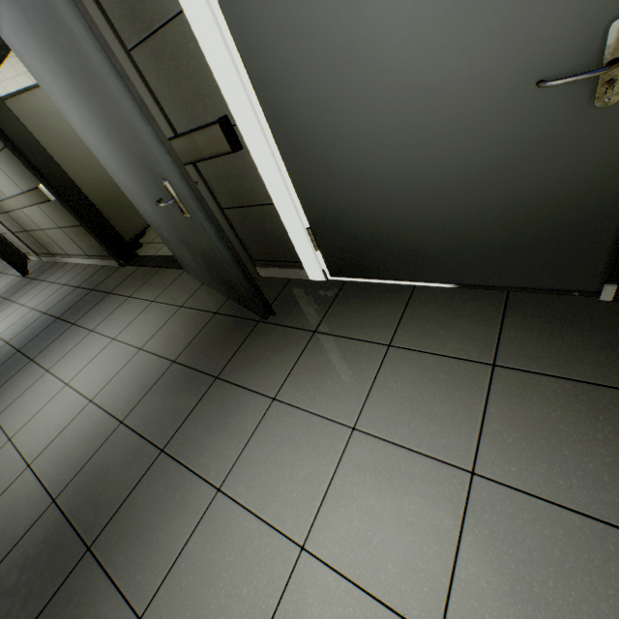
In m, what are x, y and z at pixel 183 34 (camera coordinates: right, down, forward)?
(-0.61, -1.33, 1.50)

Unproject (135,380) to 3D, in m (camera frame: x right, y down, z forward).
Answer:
(-1.30, 0.53, 2.31)

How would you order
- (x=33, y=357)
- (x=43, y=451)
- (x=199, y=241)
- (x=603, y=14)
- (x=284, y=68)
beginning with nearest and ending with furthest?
(x=603, y=14) → (x=284, y=68) → (x=199, y=241) → (x=43, y=451) → (x=33, y=357)

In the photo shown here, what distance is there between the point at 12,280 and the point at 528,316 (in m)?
8.18

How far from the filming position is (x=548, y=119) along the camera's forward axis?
1.09 metres

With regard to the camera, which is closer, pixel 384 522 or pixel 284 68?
pixel 384 522

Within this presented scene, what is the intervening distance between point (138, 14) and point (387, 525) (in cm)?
256

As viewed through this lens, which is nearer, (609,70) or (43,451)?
(609,70)

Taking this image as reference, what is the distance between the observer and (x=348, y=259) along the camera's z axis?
2070 millimetres

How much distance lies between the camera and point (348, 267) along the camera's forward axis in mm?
2125

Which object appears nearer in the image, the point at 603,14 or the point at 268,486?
the point at 603,14

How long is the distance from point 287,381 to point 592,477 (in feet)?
4.33

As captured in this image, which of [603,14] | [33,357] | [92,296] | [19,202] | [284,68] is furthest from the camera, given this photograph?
[19,202]

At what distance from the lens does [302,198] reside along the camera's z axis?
74.0 inches

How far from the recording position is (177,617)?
1.18m

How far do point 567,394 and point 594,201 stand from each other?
0.76 metres

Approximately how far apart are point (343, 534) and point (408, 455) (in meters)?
0.39

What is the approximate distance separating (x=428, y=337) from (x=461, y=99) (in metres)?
1.06

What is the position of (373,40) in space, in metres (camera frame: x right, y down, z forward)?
(0.24, -1.01, 1.16)

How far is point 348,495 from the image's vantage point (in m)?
1.26

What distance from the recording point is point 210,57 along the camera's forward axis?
1.50 meters

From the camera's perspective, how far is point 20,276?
596cm

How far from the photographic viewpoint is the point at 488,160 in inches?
49.8
